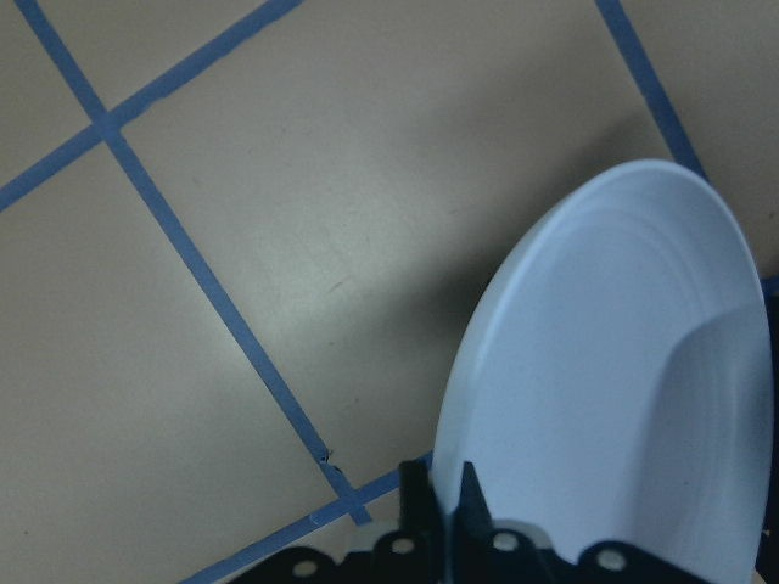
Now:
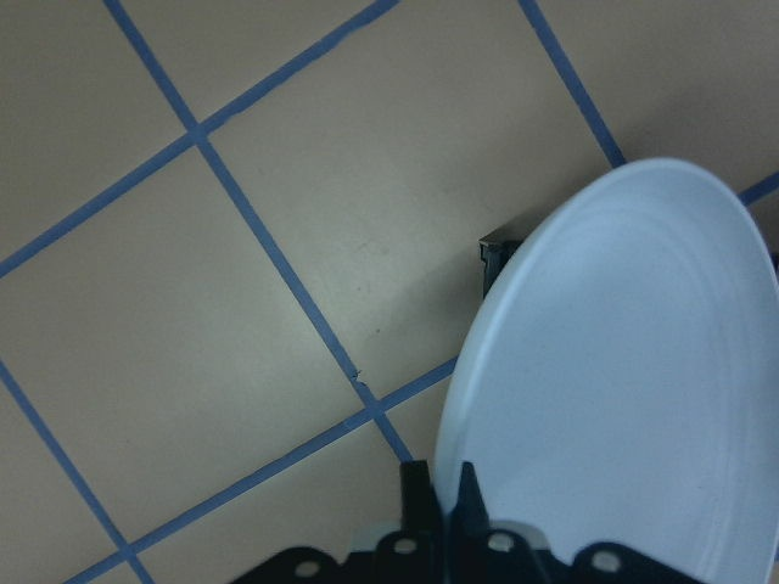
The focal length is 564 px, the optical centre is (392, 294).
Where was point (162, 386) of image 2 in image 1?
[68, 464]
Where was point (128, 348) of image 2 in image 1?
[21, 414]
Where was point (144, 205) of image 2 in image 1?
[35, 223]
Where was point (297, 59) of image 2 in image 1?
[245, 22]
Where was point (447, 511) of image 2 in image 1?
on the gripper
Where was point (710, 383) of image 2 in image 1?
out of view
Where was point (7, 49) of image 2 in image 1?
out of view
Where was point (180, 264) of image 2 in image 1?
[87, 305]
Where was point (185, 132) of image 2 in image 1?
[90, 123]
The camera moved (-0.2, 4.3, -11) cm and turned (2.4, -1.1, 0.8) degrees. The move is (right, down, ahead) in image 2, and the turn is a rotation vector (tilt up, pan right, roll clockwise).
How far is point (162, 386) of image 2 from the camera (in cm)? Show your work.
Match in image 1: (68, 464)
Lens distortion: small
Without the rotation = (68, 464) rotated by (-2.4, 1.1, -0.8) degrees = (80, 493)
Parallax in y = 493 - 386 = 107 px
Pixels from centre = 493 - 294 = 199 px
Depth = (focal length * move down - pixels from centre * move ahead) / parallax = (564 * 4.3 - 199 * (-11)) / 107 = (2425.2 - (-2189)) / 107 = 4614.2 / 107 = 43.1 cm
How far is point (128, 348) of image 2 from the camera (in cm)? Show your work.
Match in image 1: (21, 414)
Lens distortion: small
Without the rotation = (21, 414) rotated by (-2.4, 1.1, -0.8) degrees = (35, 442)
Parallax in y = 442 - 348 = 94 px
Pixels from centre = 442 - 294 = 148 px
Depth = (focal length * move down - pixels from centre * move ahead) / parallax = (564 * 4.3 - 148 * (-11)) / 94 = (2425.2 - (-1628)) / 94 = 4053.2 / 94 = 43.1 cm
